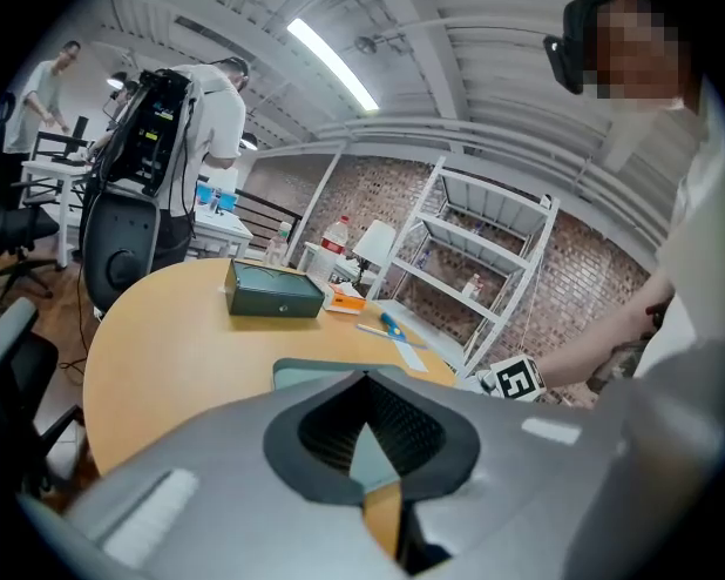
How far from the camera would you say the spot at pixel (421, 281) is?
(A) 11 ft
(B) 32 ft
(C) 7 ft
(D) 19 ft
(C)
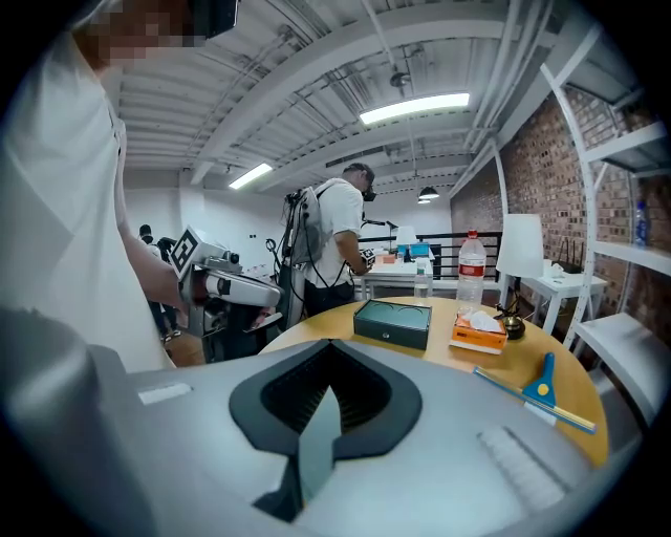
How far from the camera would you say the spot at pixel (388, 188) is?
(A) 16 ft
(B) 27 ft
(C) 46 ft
(A)
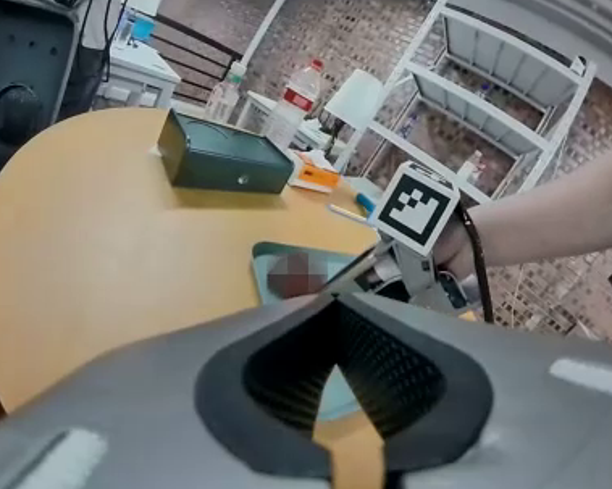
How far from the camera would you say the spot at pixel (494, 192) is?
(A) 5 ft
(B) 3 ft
(A)
